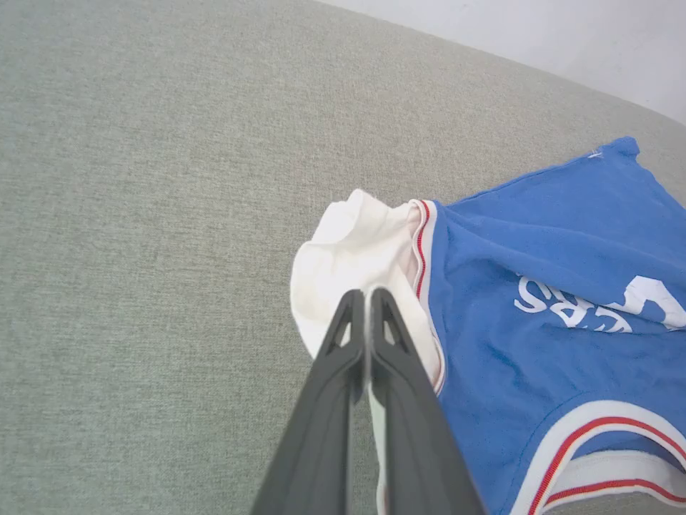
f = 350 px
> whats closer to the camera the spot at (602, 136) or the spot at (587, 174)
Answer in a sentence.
Depth-wise, of the spot at (602, 136) and the spot at (587, 174), the nearer is the spot at (587, 174).
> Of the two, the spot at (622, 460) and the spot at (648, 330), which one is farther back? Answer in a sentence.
Of the spot at (622, 460) and the spot at (648, 330), the one with the larger depth is the spot at (648, 330).
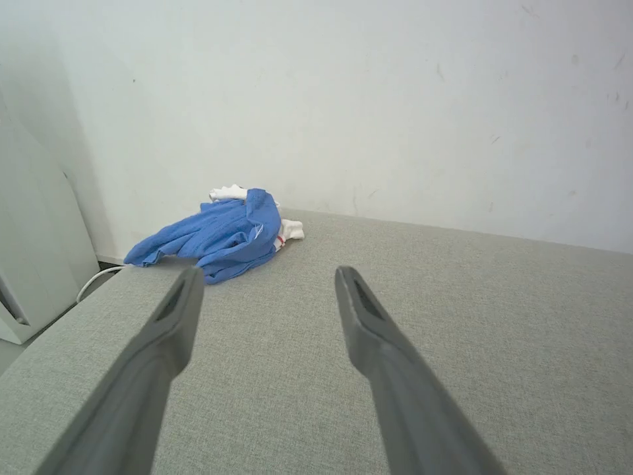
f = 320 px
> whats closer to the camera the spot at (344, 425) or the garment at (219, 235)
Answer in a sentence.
Depth-wise, of the spot at (344, 425) and the garment at (219, 235), the nearer is the spot at (344, 425).
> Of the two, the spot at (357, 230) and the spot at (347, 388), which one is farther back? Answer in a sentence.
Of the spot at (357, 230) and the spot at (347, 388), the one with the larger depth is the spot at (357, 230).
